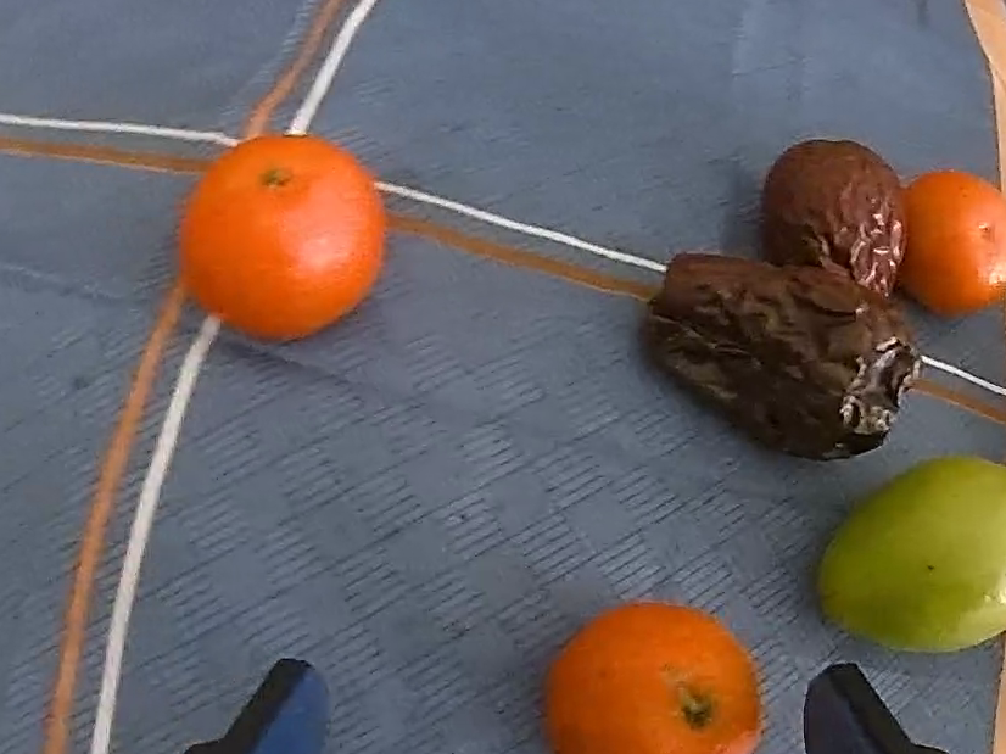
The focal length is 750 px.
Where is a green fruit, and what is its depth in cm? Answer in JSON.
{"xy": [937, 553], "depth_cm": 12.4}
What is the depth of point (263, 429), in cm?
13.3
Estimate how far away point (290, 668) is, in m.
0.10
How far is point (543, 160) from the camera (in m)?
0.16
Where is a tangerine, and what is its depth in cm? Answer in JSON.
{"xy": [654, 705], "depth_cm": 10.9}
